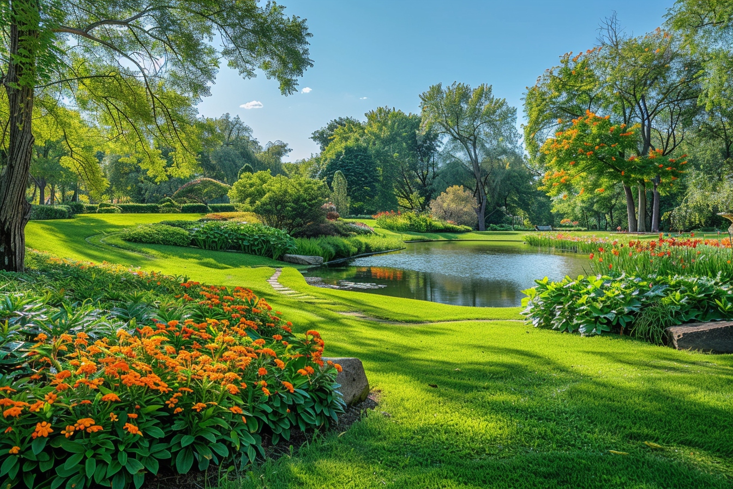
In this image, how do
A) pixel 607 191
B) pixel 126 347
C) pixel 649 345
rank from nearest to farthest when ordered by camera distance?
pixel 126 347, pixel 649 345, pixel 607 191

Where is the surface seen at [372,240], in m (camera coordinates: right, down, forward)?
(0.29, -0.18, 20.55)

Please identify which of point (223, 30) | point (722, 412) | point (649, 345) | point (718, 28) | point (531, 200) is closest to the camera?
point (722, 412)

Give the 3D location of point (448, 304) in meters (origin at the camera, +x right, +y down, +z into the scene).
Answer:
(1.71, 1.26, 8.44)

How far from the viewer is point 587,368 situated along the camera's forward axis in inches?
149

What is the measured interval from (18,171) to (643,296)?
8715mm

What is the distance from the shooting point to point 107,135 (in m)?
9.01

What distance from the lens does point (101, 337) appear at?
261cm

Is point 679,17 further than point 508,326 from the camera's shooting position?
Yes

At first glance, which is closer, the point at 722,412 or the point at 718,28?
the point at 722,412

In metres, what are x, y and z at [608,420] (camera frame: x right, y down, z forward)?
(1.60, 1.17, 2.68)

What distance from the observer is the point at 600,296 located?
5.60m

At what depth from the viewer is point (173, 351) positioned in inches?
94.2

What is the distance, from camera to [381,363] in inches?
156

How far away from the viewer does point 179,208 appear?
2792 cm

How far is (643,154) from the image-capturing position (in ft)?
75.6

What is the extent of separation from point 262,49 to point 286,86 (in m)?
0.81

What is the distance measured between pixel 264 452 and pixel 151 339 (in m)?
0.88

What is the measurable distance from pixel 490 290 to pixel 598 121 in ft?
46.2

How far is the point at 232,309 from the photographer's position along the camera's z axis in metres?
3.50

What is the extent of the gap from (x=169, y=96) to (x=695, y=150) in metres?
31.6

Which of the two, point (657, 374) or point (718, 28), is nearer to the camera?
point (657, 374)

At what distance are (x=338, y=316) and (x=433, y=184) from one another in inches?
1450
